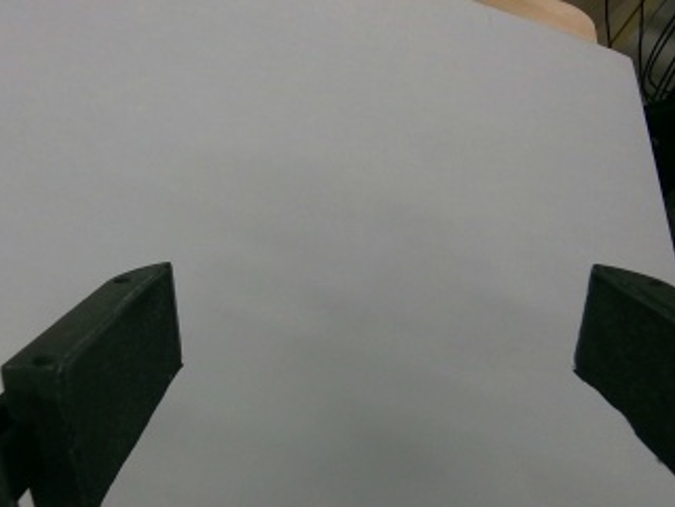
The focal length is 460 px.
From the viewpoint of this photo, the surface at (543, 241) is 19 centimetres away.
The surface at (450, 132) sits 22 centimetres from the camera.
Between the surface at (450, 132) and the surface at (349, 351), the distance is 13 centimetres.
